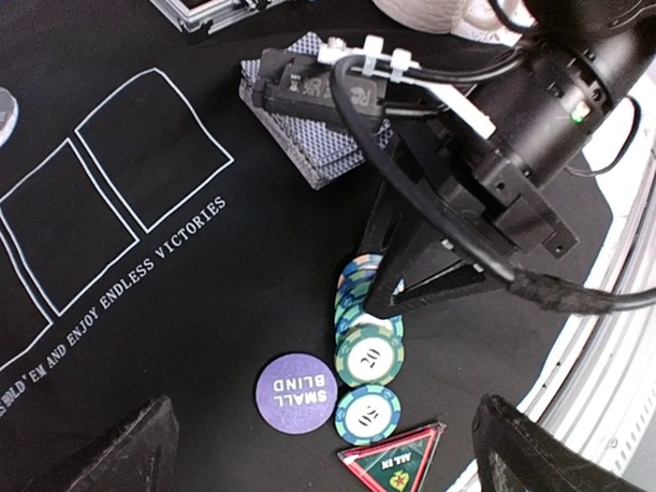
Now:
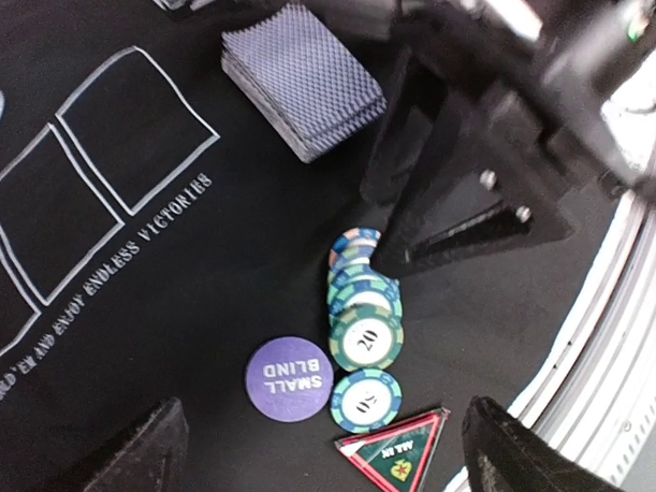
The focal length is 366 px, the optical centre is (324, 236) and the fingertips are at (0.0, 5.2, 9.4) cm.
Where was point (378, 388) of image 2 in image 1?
[379, 403]
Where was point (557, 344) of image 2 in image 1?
[547, 365]
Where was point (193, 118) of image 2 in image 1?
[210, 142]
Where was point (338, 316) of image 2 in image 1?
[344, 335]
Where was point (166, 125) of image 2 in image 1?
[183, 147]
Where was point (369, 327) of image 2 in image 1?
[372, 345]
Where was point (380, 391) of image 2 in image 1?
[381, 405]
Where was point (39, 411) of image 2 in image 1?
[48, 419]
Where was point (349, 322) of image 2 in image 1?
[354, 341]
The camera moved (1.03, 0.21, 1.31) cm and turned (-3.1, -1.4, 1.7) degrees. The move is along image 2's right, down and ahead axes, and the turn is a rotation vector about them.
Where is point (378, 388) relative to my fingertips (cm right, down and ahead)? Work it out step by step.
Same point in image 1: (379, 403)
Lens distortion: too large to triangulate
Depth ≈ 18.7 cm
Right of the camera ≈ 3.0 cm
Down from the camera ≈ 8.3 cm
Offset = (right, down, depth) − fingertips = (3.0, 8.3, 18.7) − (0.0, 5.2, 9.4) = (3.0, 3.1, 9.3) cm
If I closed now, would that point be between the fingertips? no
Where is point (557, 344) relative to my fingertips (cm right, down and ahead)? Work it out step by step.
Same point in image 1: (547, 365)
Lens distortion: too large to triangulate
Depth ≈ 21.9 cm
Right of the camera ≈ 16.8 cm
Down from the camera ≈ 7.8 cm
Offset = (right, down, depth) − fingertips = (16.8, 7.8, 21.9) − (0.0, 5.2, 9.4) = (16.8, 2.6, 12.5) cm
If I closed now, would that point be between the fingertips? no
